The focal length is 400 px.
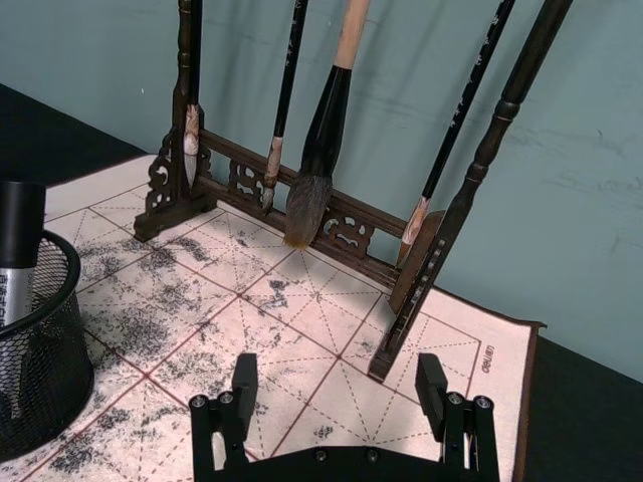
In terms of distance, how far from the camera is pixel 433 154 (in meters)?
0.366

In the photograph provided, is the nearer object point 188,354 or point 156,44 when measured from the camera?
point 188,354

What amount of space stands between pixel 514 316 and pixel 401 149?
202mm

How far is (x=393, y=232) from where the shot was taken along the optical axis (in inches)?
11.41

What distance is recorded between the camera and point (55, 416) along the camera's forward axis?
21.8cm

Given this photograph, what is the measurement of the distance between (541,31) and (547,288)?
0.817 ft

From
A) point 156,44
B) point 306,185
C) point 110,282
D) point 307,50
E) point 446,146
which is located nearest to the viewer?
point 446,146

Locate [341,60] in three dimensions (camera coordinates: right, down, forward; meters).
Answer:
(0.011, -0.112, 0.243)

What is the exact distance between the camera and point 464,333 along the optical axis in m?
0.363

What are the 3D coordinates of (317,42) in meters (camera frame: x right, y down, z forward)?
(-0.005, -0.188, 0.369)

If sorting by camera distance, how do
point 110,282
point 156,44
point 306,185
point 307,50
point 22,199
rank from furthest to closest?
point 156,44 → point 307,50 → point 110,282 → point 306,185 → point 22,199

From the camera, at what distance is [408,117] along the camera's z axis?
36.2 centimetres

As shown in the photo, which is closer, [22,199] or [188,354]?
[22,199]

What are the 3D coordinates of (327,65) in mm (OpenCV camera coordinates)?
(4, -168, 373)

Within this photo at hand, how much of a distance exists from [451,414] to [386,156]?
0.289 meters

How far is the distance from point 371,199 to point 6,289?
312 mm

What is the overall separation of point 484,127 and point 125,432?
1.149ft

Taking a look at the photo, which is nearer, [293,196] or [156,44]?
[293,196]

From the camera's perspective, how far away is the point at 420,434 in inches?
10.74

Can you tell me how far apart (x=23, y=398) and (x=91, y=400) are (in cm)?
5.3

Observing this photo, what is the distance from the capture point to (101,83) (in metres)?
0.505

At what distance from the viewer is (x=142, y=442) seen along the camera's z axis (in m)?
0.231

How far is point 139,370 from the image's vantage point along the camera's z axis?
0.268 metres
